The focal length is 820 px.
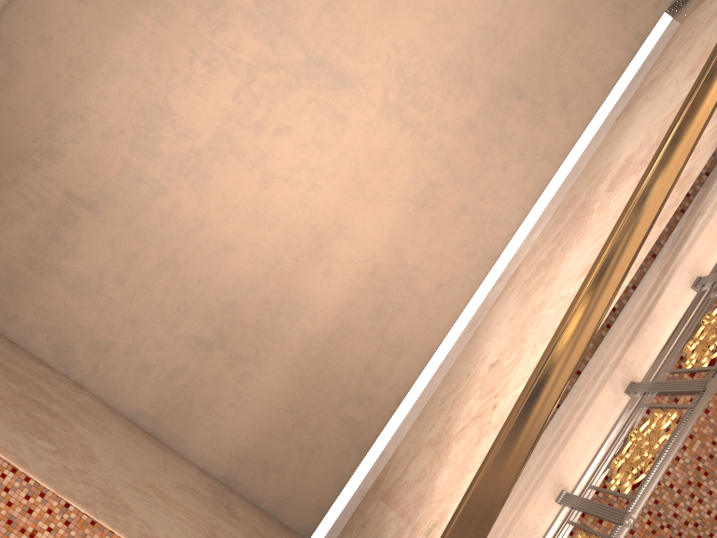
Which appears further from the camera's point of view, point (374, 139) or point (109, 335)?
point (374, 139)

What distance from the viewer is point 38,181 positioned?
5899 millimetres

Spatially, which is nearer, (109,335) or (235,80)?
(109,335)

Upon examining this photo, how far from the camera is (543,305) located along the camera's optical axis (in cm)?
414

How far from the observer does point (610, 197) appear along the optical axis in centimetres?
439

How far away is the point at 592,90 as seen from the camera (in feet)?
21.1

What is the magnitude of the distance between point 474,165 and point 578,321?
12.2 feet

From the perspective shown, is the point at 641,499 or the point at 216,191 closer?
the point at 641,499

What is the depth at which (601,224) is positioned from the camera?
4150mm

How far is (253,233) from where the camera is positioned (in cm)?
599

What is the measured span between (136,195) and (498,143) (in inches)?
105

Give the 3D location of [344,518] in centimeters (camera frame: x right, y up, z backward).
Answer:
(-9, -168, -540)

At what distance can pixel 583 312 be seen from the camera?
105 inches

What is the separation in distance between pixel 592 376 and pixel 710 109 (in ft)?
3.66

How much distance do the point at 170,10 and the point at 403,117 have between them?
1845 mm

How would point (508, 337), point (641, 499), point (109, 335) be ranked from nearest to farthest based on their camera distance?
1. point (641, 499)
2. point (508, 337)
3. point (109, 335)

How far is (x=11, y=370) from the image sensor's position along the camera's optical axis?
4.50 meters

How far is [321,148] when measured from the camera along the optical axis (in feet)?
20.2

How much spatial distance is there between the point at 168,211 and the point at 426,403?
7.48 feet

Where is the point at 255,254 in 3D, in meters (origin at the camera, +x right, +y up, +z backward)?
(-0.74, 0.10, -5.97)

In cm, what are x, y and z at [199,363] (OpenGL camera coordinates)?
(-112, -67, -581)

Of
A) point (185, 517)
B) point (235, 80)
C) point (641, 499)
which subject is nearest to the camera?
point (641, 499)

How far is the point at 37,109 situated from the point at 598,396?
471 centimetres
